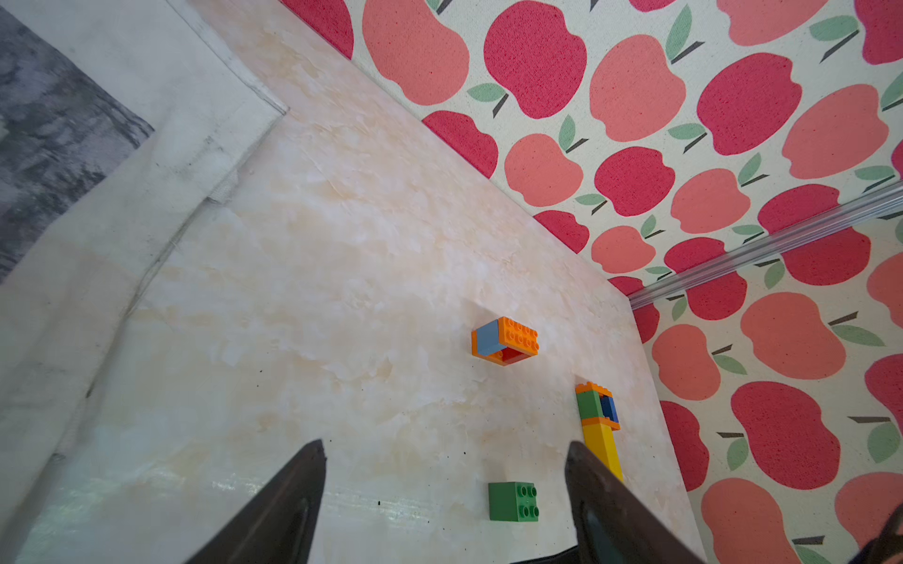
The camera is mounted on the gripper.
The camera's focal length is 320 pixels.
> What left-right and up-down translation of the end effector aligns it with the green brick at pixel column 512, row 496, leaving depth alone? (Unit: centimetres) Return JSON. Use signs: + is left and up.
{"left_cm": -6.9, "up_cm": -24.6}
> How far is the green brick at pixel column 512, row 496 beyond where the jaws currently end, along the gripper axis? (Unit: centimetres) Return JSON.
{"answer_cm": 13.0}
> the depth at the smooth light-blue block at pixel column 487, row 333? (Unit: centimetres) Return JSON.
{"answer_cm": 40.6}
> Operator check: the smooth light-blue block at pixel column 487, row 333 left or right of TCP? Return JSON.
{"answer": "right"}
